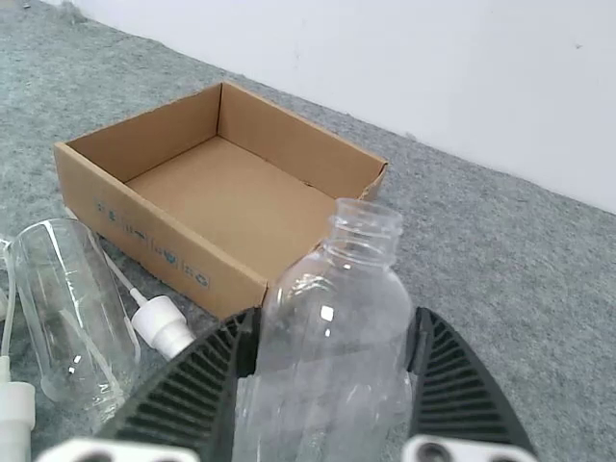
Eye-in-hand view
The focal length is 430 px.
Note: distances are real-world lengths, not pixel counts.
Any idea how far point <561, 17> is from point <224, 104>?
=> 29.3 centimeters
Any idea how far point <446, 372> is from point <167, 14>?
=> 50.8 centimeters
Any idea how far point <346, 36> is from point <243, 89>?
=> 14.7 centimeters
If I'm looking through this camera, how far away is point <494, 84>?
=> 41.4 centimeters
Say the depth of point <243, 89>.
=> 34.9 centimeters
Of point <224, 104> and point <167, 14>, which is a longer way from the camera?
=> point <167, 14>
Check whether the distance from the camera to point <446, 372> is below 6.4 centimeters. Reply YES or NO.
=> NO
